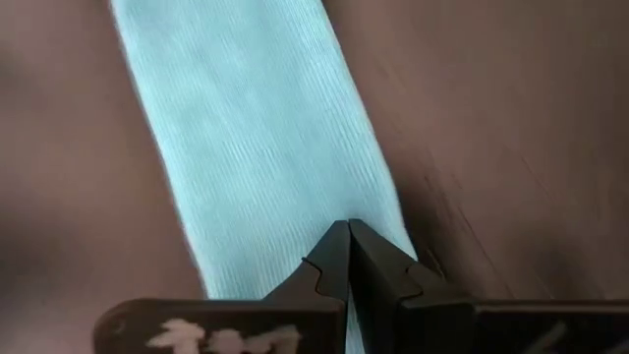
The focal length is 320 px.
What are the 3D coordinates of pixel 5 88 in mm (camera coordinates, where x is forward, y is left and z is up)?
(146, 143, 42)

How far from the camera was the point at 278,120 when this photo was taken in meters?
0.12

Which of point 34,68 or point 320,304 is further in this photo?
point 34,68

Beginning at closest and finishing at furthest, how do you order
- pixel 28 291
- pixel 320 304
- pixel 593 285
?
1. pixel 320 304
2. pixel 593 285
3. pixel 28 291

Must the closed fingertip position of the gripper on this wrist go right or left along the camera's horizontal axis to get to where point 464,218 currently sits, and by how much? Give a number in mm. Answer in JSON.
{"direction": "right", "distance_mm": 41}

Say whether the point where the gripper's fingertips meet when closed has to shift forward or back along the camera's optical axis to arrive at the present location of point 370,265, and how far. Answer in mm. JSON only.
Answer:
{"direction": "back", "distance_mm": 34}

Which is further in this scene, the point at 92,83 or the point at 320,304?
the point at 92,83

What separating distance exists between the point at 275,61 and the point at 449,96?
65 mm

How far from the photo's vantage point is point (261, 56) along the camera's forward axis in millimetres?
120

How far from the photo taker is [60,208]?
0.14 metres

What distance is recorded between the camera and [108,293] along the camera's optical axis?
5.18 inches

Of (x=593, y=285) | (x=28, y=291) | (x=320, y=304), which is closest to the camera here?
(x=320, y=304)

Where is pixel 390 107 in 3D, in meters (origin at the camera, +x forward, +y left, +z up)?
(0.116, -0.027, 0.026)

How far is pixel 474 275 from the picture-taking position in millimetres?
108

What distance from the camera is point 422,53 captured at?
0.377 feet

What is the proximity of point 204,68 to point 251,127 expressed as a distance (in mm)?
29

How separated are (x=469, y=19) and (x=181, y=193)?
0.12m

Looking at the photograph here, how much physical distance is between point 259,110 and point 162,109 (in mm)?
39

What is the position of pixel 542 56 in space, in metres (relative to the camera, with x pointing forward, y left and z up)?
(0.107, -0.077, 0.042)

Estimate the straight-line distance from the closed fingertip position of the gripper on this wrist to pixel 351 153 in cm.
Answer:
2.8

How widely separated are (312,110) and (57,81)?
0.12 metres

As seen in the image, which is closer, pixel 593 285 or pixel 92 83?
pixel 593 285

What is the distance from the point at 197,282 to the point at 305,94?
0.08 m

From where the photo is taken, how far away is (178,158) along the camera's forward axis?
0.405ft

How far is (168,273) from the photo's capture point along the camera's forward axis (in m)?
0.13

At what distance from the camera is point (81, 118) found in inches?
5.45

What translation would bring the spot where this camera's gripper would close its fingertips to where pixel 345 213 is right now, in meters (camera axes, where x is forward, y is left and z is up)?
(0.004, 0.000, 0.006)
